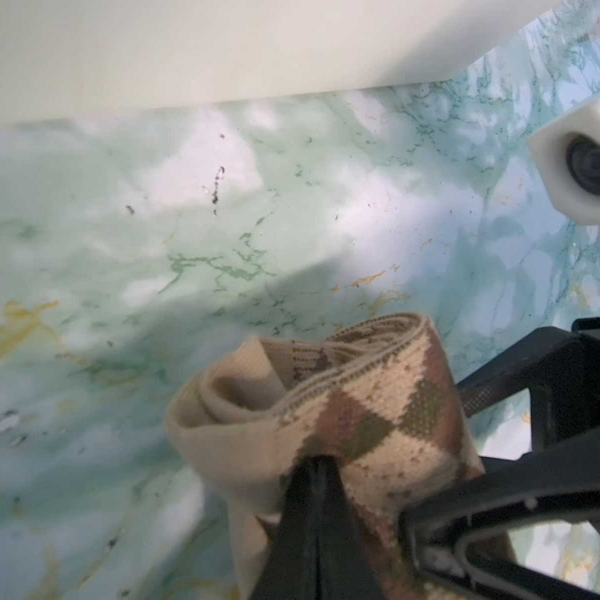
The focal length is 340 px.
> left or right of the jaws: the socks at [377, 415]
right
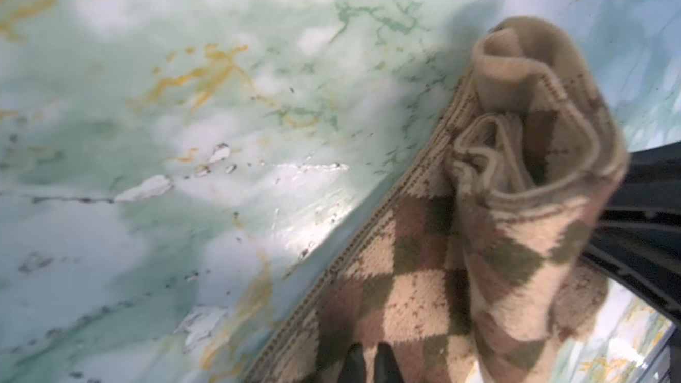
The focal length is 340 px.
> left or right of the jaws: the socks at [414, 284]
right
